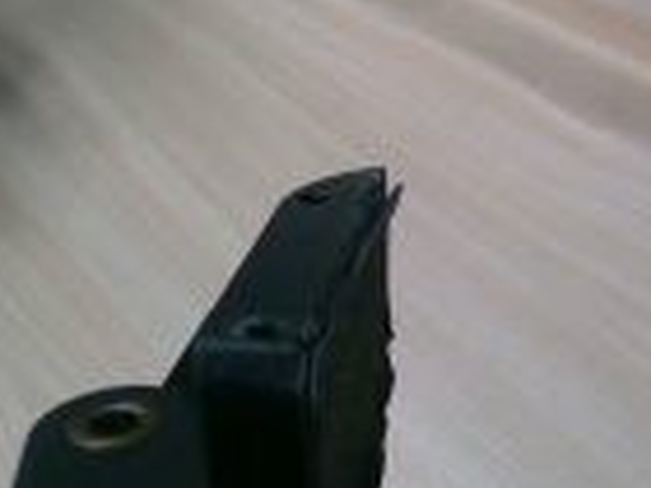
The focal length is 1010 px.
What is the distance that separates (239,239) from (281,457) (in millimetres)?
232

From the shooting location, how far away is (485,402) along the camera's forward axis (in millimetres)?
245

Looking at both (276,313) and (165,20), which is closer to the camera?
(276,313)

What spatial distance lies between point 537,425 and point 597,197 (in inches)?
2.28

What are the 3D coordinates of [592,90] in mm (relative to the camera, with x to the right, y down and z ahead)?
(70, -40, 258)

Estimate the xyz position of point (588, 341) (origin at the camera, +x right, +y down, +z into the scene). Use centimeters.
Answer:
(6.2, 2.3, 23.5)

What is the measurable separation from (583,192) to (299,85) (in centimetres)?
10.3

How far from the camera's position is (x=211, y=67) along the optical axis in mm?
337

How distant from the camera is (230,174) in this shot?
0.32 metres

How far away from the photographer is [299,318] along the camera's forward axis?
75 millimetres

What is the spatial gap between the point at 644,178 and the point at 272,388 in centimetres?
18.9

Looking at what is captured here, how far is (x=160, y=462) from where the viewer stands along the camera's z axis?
6.8 centimetres

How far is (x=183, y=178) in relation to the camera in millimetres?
325

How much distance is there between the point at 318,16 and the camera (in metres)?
0.32

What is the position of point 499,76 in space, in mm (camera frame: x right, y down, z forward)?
(49, -46, 275)

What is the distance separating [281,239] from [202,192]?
234 mm

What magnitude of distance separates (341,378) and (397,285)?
191mm

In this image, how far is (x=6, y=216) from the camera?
36.4cm

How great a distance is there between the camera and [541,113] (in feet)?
0.86
